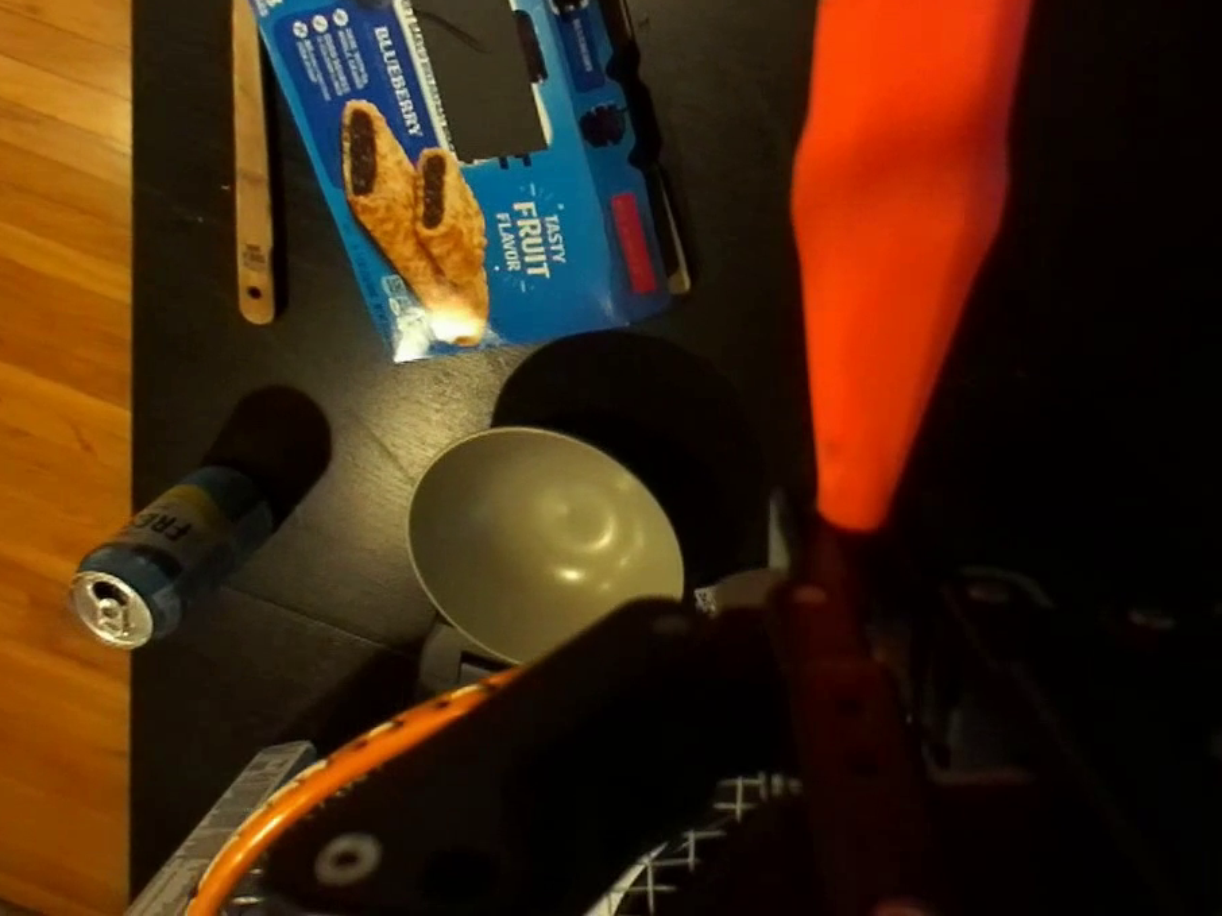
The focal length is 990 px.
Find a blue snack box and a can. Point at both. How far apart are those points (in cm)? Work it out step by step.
Blue snack box: pixel (474, 146), depth ≈ 47.9 cm
Can: pixel (182, 537), depth ≈ 59.6 cm
Difference in the image plane ≈ 28.2 cm
Depth difference = 59.6 - 47.9 = 11.7 cm
Straight-line distance = √(difference in the image plane² + depth difference²) = √(28.2² + 11.7²) = 30.5 cm
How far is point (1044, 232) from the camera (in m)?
0.484
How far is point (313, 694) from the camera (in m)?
0.760
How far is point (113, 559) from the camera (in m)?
0.569
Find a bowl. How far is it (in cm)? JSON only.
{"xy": [541, 537], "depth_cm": 61.1}
